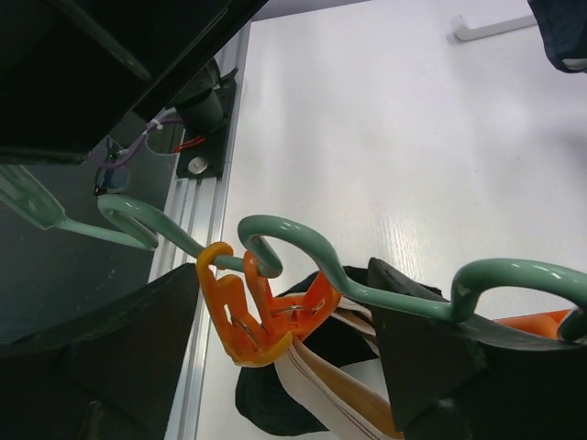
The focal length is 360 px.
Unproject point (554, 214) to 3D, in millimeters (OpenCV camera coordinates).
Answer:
(278, -9, 385)

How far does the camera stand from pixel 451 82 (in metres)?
0.502

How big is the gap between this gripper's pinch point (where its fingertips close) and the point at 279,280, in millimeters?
265

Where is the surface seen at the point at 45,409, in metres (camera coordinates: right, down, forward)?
(-0.042, 0.032, 0.061)

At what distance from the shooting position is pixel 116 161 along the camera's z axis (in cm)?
54.2

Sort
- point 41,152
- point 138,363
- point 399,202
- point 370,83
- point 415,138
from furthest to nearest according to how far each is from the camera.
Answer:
point 370,83 > point 415,138 > point 399,202 > point 138,363 > point 41,152

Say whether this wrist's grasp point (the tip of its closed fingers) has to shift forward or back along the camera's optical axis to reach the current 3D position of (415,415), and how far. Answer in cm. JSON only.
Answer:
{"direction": "back", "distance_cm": 5.7}

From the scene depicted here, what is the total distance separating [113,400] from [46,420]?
1.9cm

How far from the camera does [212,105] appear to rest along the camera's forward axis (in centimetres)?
50.7

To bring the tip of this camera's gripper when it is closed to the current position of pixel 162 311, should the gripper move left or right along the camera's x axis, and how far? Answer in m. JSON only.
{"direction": "left", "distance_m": 0.035}

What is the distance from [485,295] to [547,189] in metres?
0.148

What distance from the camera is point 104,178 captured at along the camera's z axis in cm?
52.7

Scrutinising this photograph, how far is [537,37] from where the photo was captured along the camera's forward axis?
51.1 cm

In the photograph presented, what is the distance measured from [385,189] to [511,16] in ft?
1.096

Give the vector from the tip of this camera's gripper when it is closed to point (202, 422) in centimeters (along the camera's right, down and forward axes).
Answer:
(-8.7, 17.7, 20.5)

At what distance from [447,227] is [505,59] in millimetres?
286

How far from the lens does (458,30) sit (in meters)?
0.531

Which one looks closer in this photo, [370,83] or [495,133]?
[495,133]

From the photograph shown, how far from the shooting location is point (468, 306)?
0.083 meters

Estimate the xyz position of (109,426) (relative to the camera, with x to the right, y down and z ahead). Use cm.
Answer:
(-4.1, 4.5, 7.9)

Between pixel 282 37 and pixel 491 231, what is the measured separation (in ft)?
1.558

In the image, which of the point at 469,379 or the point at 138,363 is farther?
the point at 138,363

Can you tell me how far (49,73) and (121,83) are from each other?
14 millimetres

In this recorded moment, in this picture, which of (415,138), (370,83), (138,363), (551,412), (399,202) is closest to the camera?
(551,412)

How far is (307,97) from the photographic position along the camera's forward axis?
54.3 centimetres

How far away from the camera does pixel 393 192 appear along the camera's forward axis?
43.6 cm
